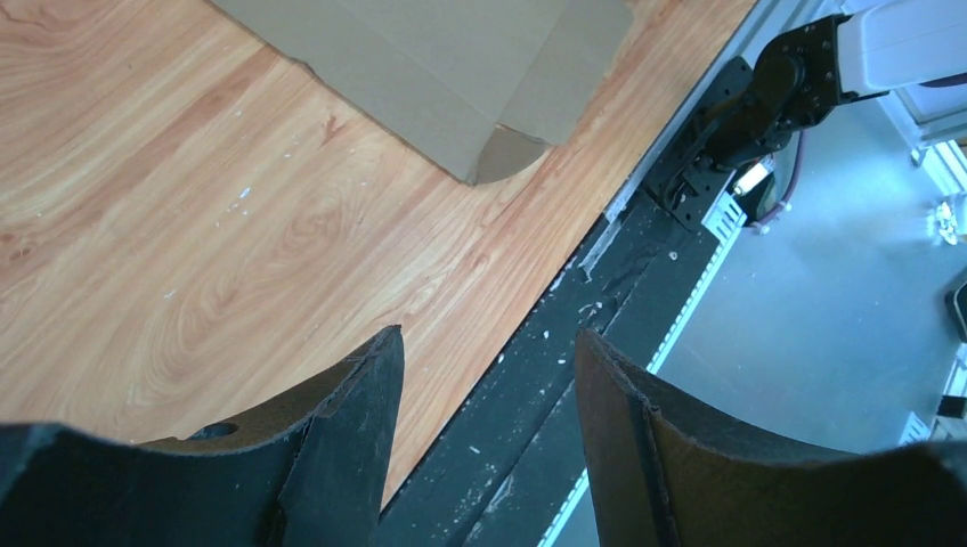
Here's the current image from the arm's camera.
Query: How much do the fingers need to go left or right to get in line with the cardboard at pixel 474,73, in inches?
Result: Left 0.5 inches
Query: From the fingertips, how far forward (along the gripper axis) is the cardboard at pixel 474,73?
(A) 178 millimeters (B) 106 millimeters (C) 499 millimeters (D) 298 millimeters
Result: (D)
